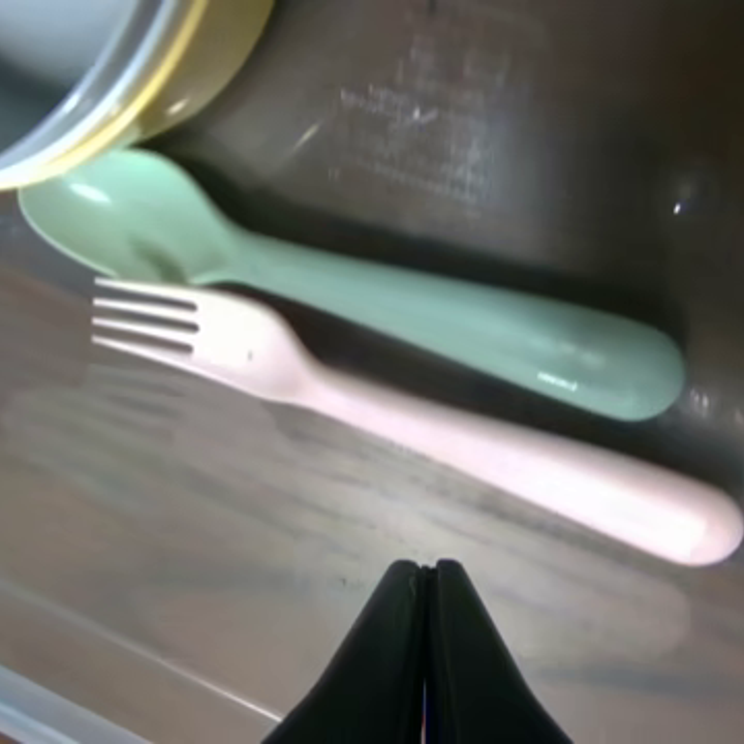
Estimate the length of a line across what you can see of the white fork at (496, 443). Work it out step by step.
Real size ≈ 17.0 cm
Opposite edges: (117, 299), (741, 537)
Apparent size = sqrt((741 - 117)^2 + (537 - 299)^2) = 668 px
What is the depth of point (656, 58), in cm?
13.8
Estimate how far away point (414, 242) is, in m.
0.16
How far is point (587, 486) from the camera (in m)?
0.16
